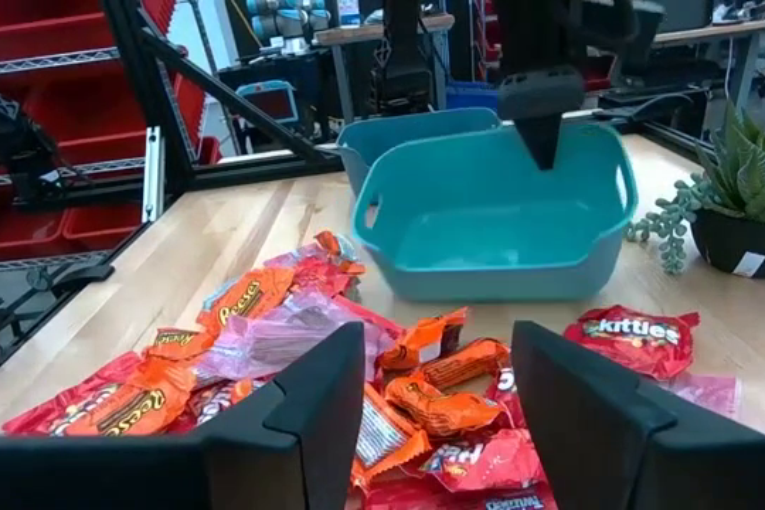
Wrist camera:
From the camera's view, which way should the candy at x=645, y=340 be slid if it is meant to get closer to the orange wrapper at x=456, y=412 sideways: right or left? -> left
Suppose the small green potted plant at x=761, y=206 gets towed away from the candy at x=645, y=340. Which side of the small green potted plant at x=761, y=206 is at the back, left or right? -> left
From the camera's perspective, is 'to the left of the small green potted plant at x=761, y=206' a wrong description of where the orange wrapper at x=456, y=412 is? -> no
